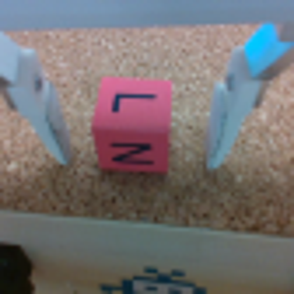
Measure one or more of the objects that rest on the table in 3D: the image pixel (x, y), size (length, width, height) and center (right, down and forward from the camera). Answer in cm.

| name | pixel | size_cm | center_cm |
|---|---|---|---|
| pink letter cube | [131, 120] | [3.6, 3.3, 3.7] | [-0.6, -1.0, 18.8] |

